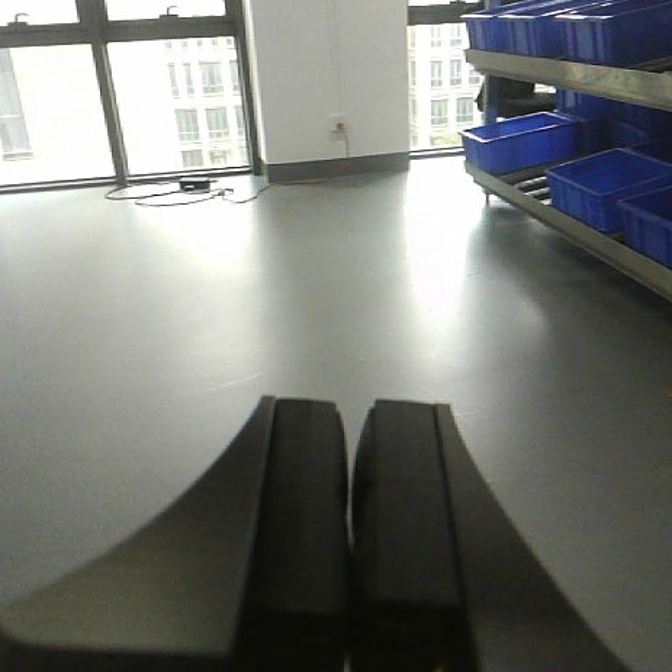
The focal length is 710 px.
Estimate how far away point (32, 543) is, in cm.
143.7
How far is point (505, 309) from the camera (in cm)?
231.9
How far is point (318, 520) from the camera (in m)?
0.09
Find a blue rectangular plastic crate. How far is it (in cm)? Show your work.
Pixel: (517, 142)
Edges: (466, 154), (584, 129)
Apparent size = sqrt((584 - 466)^2 + (154 - 129)^2) = 121 px
Physical size ≈ 49.5 cm
Distance = focal length * physical size / apparent size = 710 * 49.5 / 121 = 290.5 cm
